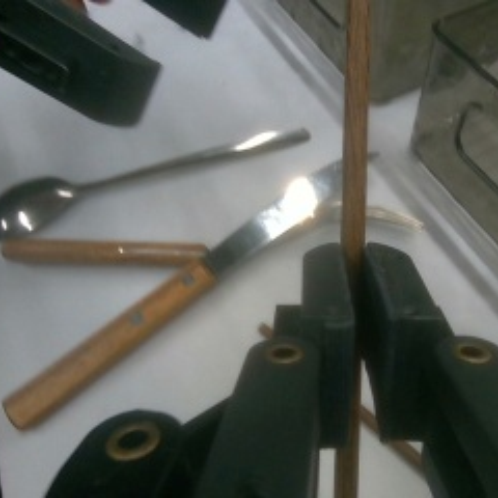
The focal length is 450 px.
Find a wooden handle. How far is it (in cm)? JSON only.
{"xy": [34, 401], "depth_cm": 18.0}
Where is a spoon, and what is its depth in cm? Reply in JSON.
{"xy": [30, 204], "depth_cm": 23.6}
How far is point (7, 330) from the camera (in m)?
0.21
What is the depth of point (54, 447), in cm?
18.2
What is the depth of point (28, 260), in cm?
21.7
